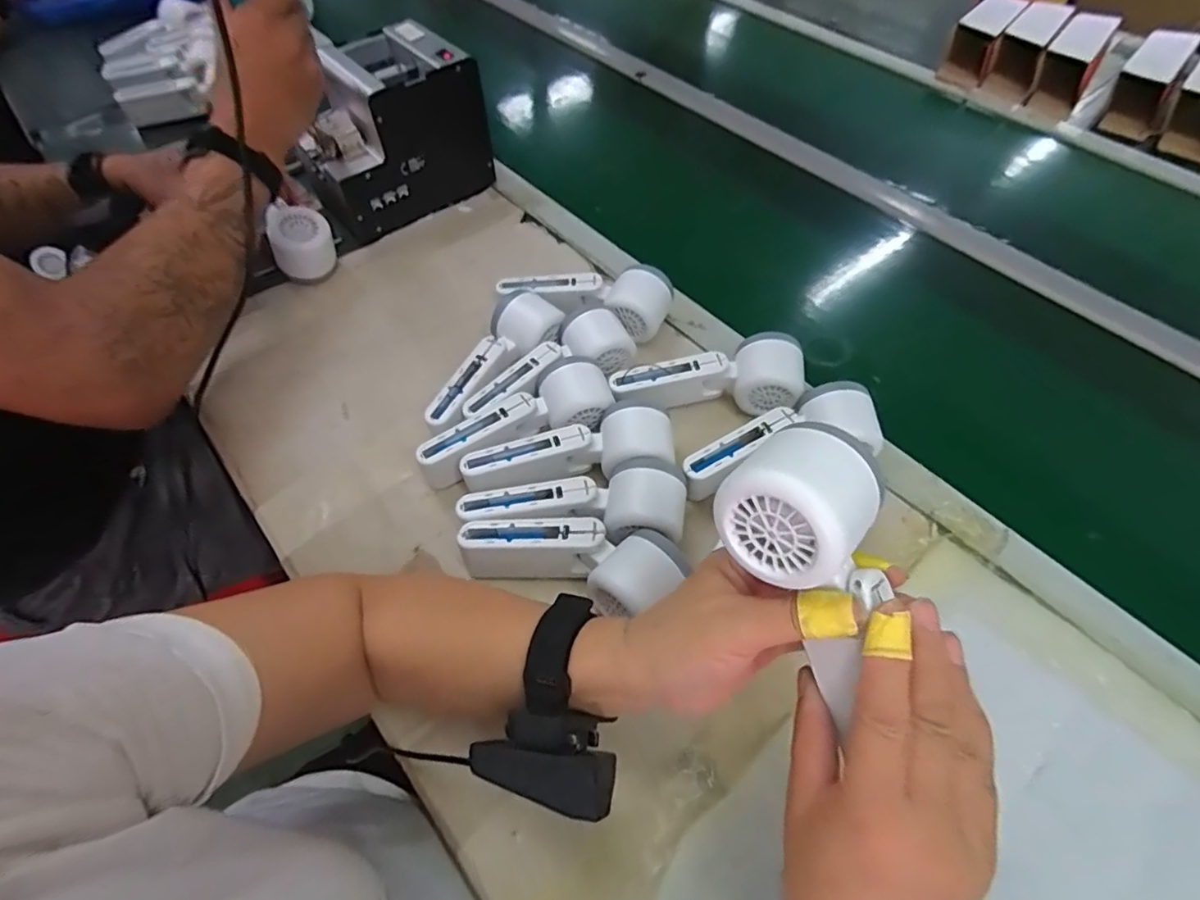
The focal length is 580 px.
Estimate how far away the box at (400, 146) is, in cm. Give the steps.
Edge pixels: (399, 21), (397, 229)
Real span ≈ 23.6 cm
Span in pixels = √((399 - 397)² + (229 - 21)²) = 208 px
Depth = focal length × real span / span in pixels = 580 × 23.6 / 208 = 65.8 cm
